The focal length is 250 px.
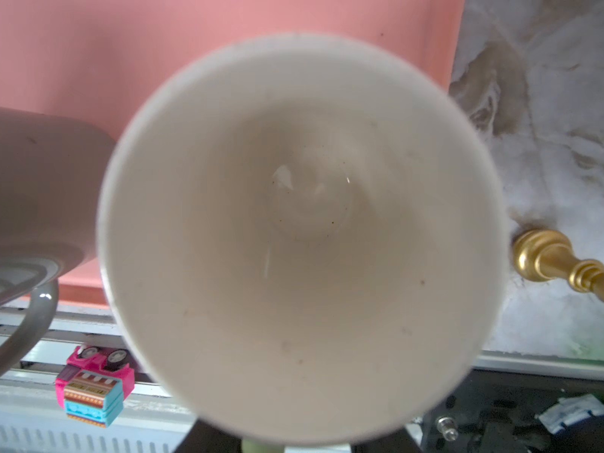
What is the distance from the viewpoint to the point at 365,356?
2.60 inches

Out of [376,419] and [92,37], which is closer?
[376,419]

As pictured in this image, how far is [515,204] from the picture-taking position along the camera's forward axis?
14.9cm

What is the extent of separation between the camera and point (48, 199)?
0.328 ft

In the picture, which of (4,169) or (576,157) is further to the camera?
(576,157)

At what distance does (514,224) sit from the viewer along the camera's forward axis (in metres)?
0.15

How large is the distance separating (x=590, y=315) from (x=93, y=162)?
0.982ft

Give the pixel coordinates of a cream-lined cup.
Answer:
(302, 235)

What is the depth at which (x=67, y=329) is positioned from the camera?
18.8cm

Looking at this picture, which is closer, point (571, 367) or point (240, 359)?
point (240, 359)

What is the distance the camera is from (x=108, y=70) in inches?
5.50

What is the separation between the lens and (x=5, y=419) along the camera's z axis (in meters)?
0.21

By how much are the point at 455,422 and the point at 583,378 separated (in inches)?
3.26

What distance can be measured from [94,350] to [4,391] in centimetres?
9.9

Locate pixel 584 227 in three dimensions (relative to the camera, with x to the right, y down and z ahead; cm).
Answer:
(16.4, 0.0, 15.0)

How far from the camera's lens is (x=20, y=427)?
0.21 metres

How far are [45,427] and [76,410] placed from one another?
96mm

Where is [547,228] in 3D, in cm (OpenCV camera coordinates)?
(14.4, 0.1, 15.1)
